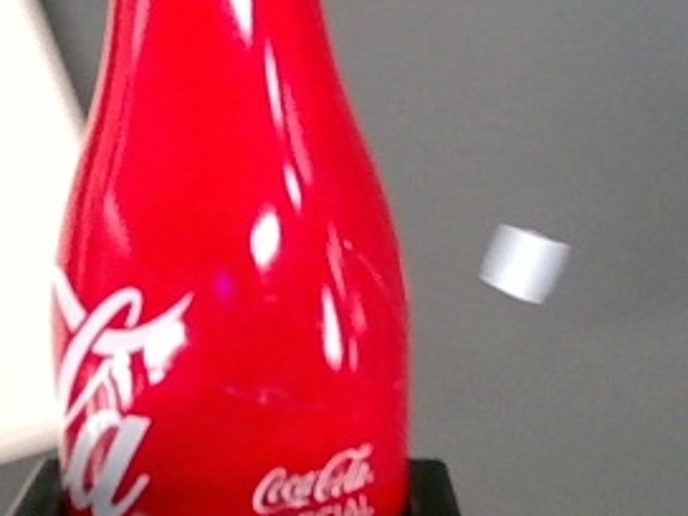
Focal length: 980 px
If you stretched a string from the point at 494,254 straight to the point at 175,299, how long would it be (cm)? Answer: They're about 32.0 cm apart.
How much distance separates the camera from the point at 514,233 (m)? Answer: 0.424 m from the camera.
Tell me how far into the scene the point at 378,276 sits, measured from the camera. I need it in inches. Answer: Roughly 5.1 in from the viewpoint.
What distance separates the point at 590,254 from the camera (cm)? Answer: 43.0 cm or so.
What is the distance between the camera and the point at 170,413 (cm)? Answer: It's 12.0 cm away.
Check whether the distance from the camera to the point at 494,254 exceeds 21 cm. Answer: yes
